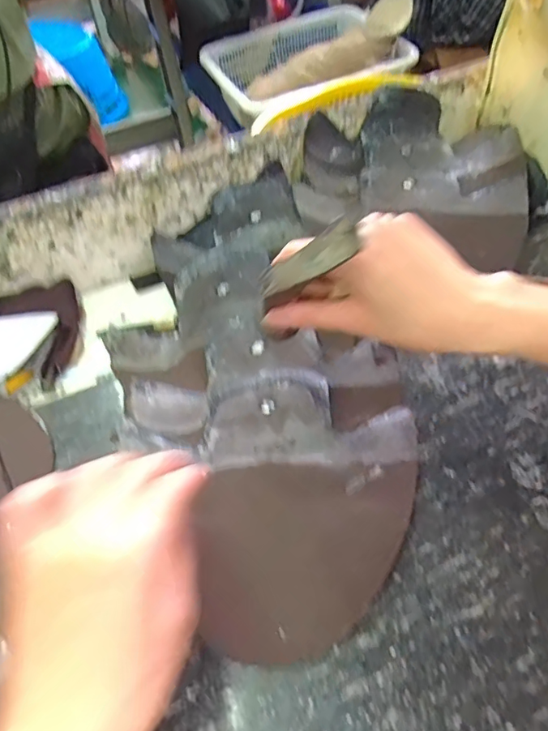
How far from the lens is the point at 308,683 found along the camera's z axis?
26.5 cm

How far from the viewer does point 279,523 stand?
310mm

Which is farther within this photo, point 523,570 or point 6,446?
point 6,446

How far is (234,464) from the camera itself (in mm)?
336

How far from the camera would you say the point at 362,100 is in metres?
0.480

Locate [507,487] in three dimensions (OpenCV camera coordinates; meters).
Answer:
(0.147, 0.077, 0.323)

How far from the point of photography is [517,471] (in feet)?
1.078

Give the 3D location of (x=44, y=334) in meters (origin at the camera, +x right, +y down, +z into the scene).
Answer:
(-0.187, -0.026, 0.419)

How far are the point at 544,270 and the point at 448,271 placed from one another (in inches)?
8.69

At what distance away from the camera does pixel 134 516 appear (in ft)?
0.731

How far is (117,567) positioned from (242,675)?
11.4cm

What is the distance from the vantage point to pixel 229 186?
1.577 feet

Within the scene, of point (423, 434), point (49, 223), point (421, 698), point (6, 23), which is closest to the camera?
point (421, 698)

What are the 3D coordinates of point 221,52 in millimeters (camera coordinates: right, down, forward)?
(-126, -755, 1233)

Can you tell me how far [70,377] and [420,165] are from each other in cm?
36.9

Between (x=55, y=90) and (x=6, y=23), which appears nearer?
(x=6, y=23)

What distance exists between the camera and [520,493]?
0.320 meters

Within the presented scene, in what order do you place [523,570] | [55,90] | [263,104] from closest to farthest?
[523,570], [55,90], [263,104]

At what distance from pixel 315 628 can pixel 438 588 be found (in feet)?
0.238

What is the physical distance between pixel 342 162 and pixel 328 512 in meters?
0.337

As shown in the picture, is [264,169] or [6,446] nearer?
[6,446]

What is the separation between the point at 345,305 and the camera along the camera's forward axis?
0.286m

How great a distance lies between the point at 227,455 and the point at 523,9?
43.6cm
